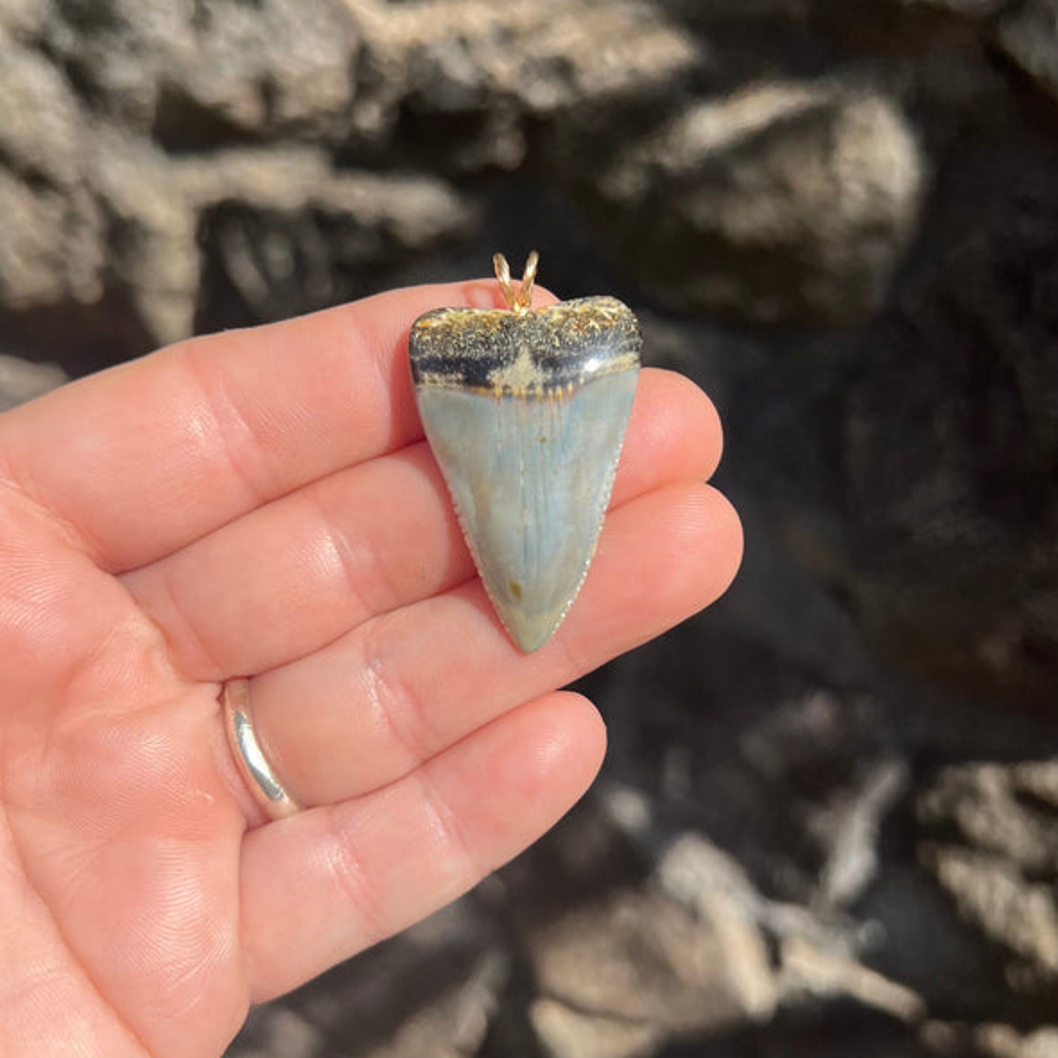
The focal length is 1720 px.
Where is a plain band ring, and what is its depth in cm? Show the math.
Location: (253, 752)
Endpoints: (225, 684), (280, 818)
Span in pixels = sqrt((280 - 225)**2 + (818 - 684)**2) = 145 px
True span ~ 2.1 cm
Distance from the camera = focal length * true span / span in pixels = 1720 * 2.1 / 145 = 24.9 cm
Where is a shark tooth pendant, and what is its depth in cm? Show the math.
Location: (528, 436)
Endpoints: (531, 257), (535, 648)
Span in pixels = sqrt((535 - 531)**2 + (648 - 257)**2) = 391 px
True span ~ 5.4 cm
Distance from the camera = focal length * true span / span in pixels = 1720 * 5.4 / 391 = 23.8 cm
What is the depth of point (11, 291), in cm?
25.6
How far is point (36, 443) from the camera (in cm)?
23.7
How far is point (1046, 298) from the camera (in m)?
0.236
